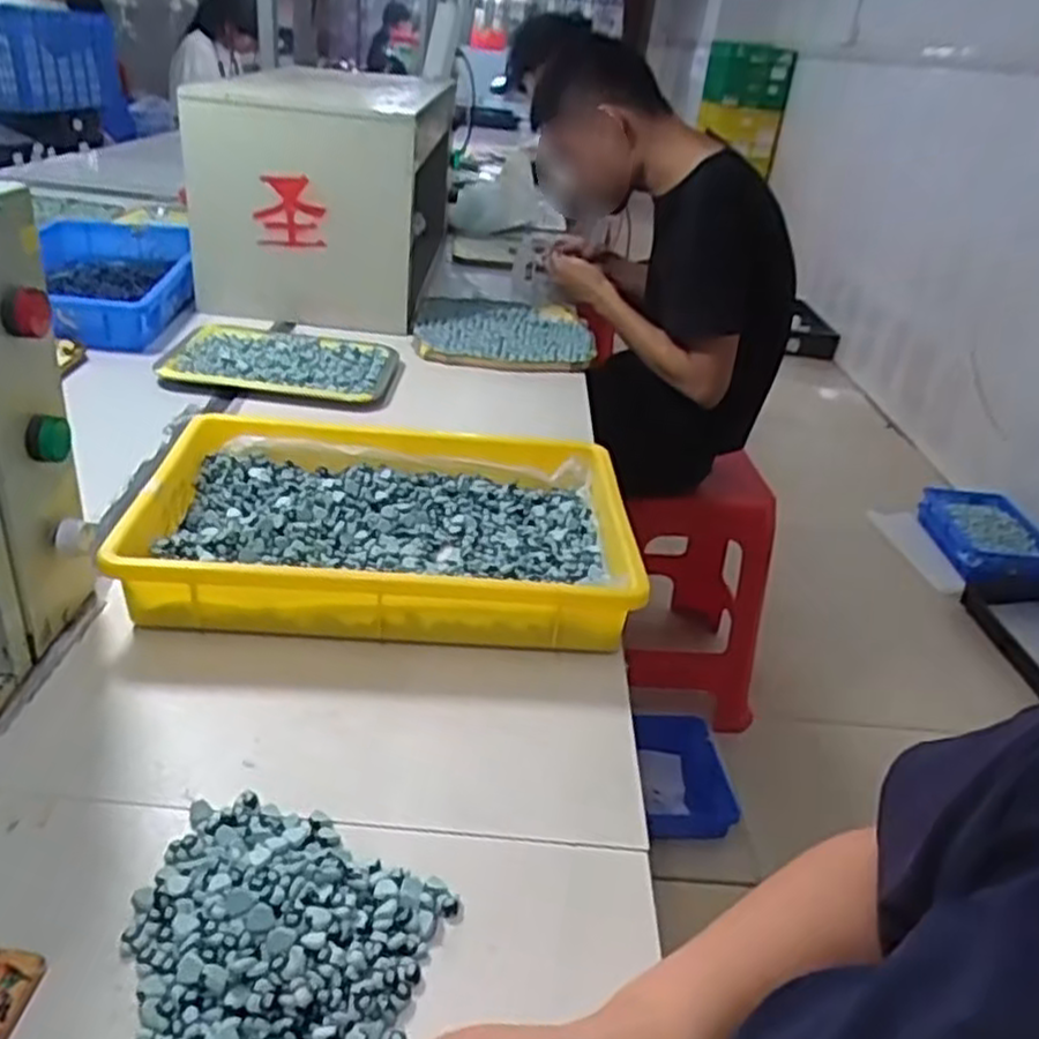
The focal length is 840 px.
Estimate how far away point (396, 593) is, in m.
0.64
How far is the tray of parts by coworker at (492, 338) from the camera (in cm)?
122.1
